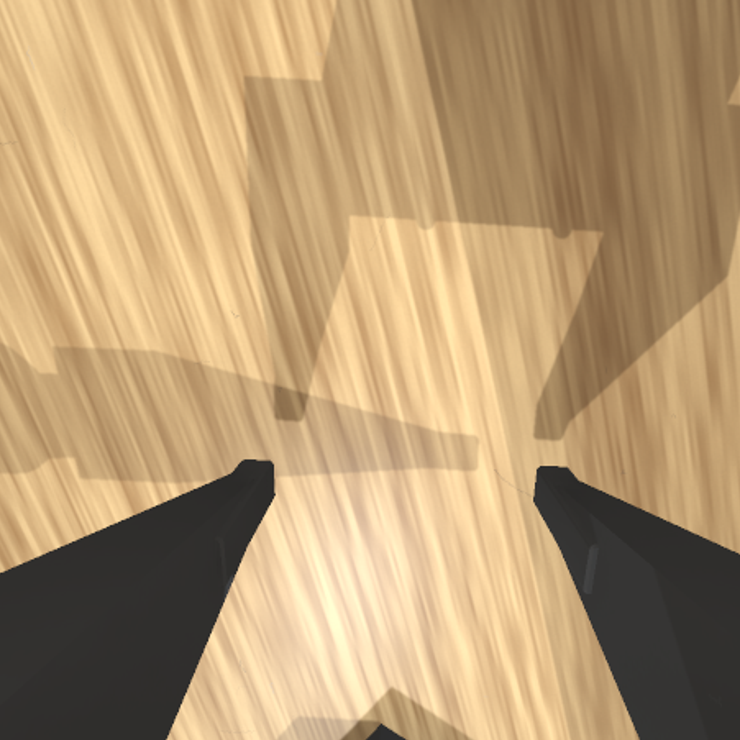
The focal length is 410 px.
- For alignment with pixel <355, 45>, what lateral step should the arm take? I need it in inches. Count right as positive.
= -0.5
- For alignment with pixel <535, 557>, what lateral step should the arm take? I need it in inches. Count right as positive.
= 1.6
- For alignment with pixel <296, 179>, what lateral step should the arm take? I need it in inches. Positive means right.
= -1.1
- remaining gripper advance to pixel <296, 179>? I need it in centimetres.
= 2.0
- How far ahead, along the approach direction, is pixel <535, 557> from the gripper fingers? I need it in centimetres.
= 1.3
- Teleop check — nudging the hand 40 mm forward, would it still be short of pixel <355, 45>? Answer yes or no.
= no
